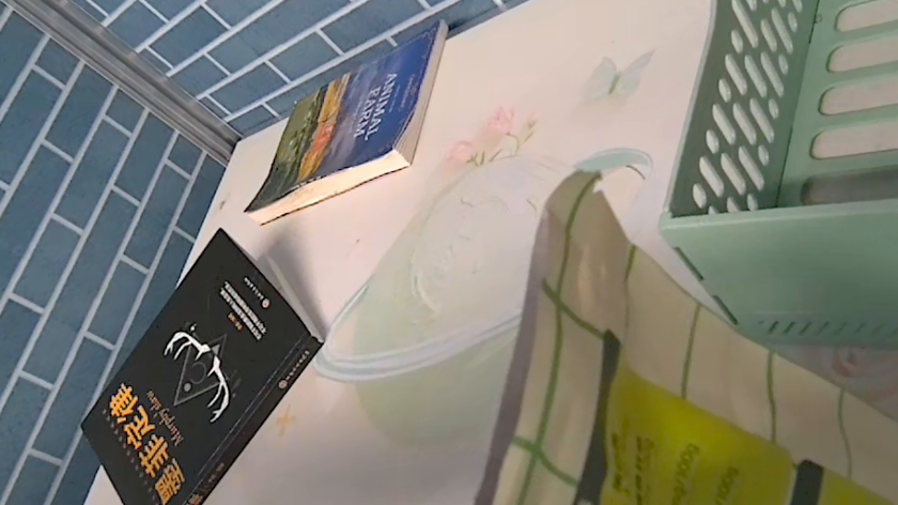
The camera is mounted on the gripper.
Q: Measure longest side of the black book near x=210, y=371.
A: 21.0 centimeters.
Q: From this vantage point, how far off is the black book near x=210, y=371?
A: 58.7 centimeters.
